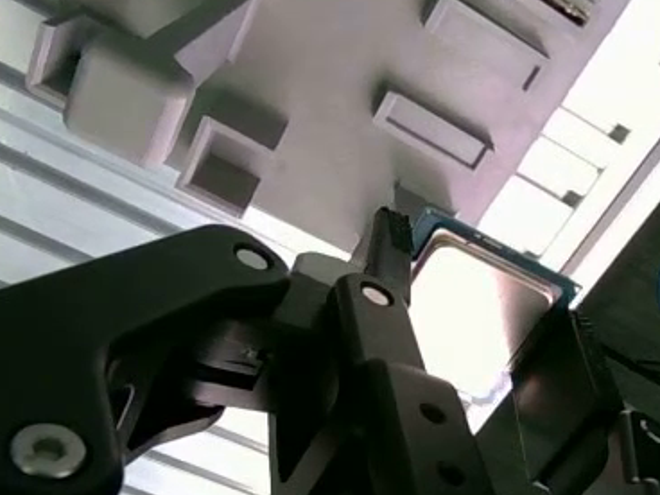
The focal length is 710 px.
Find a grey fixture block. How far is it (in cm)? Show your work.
Position in the image: (454, 22)
Edges: (433, 8), (535, 74)
Span in pixels = sqrt((535 - 433)**2 + (74 - 8)**2) = 121 px
Real span ~ 5.4 cm
Distance = focal length * real span / span in pixels = 710 * 5.4 / 121 = 31.7 cm
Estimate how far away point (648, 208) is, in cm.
37.3
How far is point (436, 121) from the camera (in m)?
0.332
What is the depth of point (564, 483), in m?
0.130
